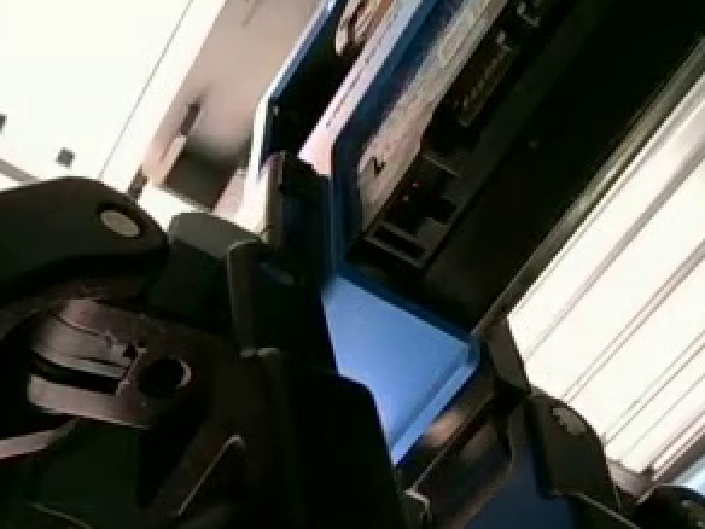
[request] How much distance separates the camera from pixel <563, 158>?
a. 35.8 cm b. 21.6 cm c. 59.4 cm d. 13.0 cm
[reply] d.
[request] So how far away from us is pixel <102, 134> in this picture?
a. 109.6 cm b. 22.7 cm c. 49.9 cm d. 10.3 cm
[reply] c.
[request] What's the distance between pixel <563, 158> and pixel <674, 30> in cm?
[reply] 2.1 cm
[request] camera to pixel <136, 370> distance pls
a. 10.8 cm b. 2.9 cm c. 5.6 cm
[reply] a.
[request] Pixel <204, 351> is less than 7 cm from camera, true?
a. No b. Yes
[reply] a.
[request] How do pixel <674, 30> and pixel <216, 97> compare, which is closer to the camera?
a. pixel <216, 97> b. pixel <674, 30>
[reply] b.
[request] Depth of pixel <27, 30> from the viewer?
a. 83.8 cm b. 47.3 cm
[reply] b.
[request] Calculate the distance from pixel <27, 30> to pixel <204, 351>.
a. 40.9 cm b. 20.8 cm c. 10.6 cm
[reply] a.
